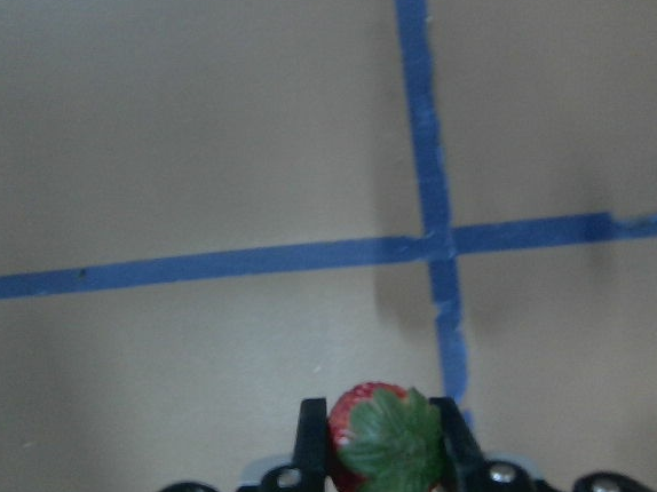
Q1. Which is closer to where the photo was taken from, point [42, 147] or point [500, 127]?
A1. Closer: point [500, 127]

Q2. Point [102, 92] vs point [410, 450]: is the first one farther from the camera? Answer yes or no.
A2. yes

Q3. How far is it from point [65, 15] over to point [42, 147]? Round it.
A3. The distance is about 0.05 metres.

Q4. I'd like the distance from the camera to point [65, 15]. Round it.
A4. Point [65, 15] sits about 0.19 metres away.

Q5. Estimate how far from the lens point [68, 227] is. Round it.
A5. Somewhere near 0.21 metres.

Q6. What depth would a depth sensor at the camera report for point [602, 341]? Round it.
A6. Close to 0.18 metres.

Q7. How far is point [602, 341] to point [68, 227]? Round it.
A7. It's about 0.20 metres.

